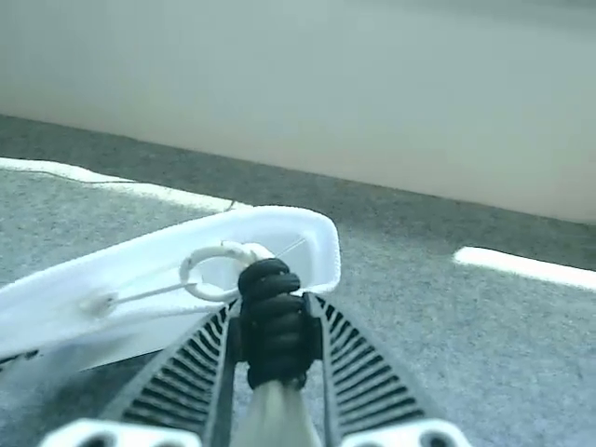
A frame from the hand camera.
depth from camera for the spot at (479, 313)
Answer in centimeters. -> 37.2
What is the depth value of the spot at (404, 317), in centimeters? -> 36.0
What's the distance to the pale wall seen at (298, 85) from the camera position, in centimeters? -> 47.9
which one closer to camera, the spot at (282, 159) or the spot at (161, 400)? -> spot at (161, 400)
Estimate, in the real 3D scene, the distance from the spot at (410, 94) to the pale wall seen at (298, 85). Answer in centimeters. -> 12.7
